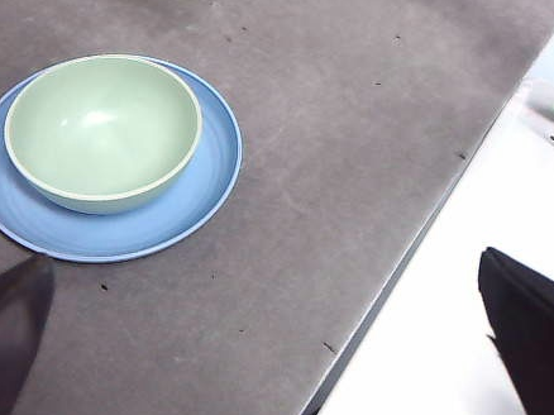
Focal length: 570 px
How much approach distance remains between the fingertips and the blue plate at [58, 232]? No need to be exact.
Approx. 26 centimetres.
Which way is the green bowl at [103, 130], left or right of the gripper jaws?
Easy: left.
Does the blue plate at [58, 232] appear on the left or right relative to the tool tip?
I'd say left.
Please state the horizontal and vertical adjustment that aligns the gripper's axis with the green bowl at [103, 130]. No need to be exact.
It's 14 centimetres left and 10 centimetres down.
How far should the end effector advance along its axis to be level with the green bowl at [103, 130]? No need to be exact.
Looks like 35 centimetres.
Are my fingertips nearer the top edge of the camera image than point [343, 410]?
Yes.
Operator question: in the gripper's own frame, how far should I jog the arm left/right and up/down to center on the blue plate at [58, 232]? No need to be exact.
You'd move 15 centimetres left and 15 centimetres down.
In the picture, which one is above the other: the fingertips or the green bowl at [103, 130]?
The green bowl at [103, 130] appears above the fingertips in the picture.
